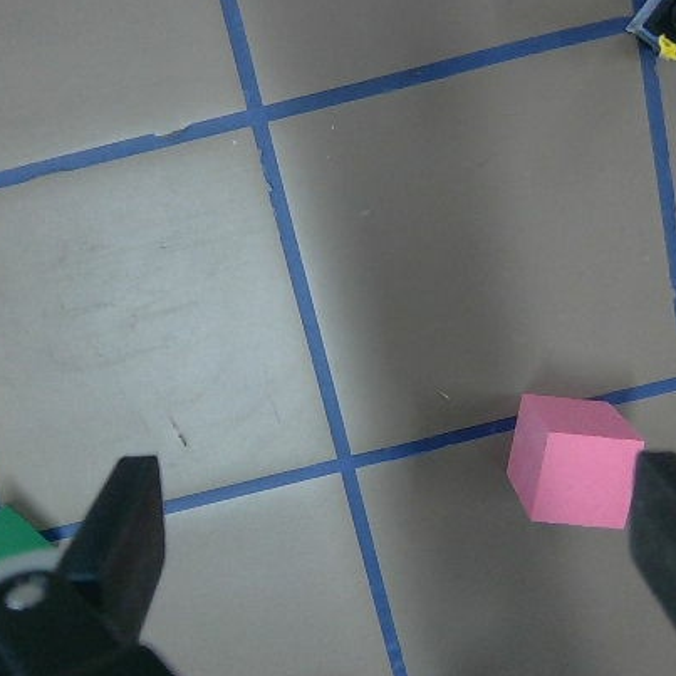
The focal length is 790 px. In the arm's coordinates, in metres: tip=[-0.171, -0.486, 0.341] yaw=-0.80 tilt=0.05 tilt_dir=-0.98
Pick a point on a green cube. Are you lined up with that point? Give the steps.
Green cube: at (9, 535)
Where the gripper would land: (345, 220)
Offset right in the image: about -0.221 m
Offset up in the image: about -0.198 m
Image right, in the arm's axes = (cos(yaw), sin(yaw)) = (cos(-0.80), sin(-0.80)) = (0.697, -0.717)
Image up, in the arm's axes = (-sin(yaw), cos(yaw)) = (0.717, 0.697)
Move = offset right * image right + offset up * image up = -0.221 * (0.697, -0.717) + (-0.198) * (0.717, 0.697) = (-0.296, 0.020) m
Goal = tip + move = (-0.171, -0.486) + (-0.296, 0.020) = (-0.467, -0.466) m
Distance to move = sqrt((-0.296)^2 + 0.020^2) = 0.297 m
Lined up (within 0.02 m)? 0.297 >= 0.02, so no
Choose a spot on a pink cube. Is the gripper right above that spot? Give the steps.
Pink cube: at (574, 452)
Where the gripper would land: (345, 220)
Offset right in the image: about 0.133 m
Offset up in the image: about -0.134 m
Image right, in the arm's axes = (cos(yaw), sin(yaw)) = (cos(-0.80), sin(-0.80)) = (0.697, -0.717)
Image up, in the arm's axes = (-sin(yaw), cos(yaw)) = (0.717, 0.697)
Move = offset right * image right + offset up * image up = 0.133 * (0.697, -0.717) + (-0.134) * (0.717, 0.697) = (-0.003, -0.189) m
Goal = tip + move = (-0.171, -0.486) + (-0.003, -0.189) = (-0.174, -0.675) m
Distance to move = sqrt((-0.003)^2 + (-0.189)^2) = 0.189 m
Lined up (within 0.02 m)? 0.189 >= 0.02, so no
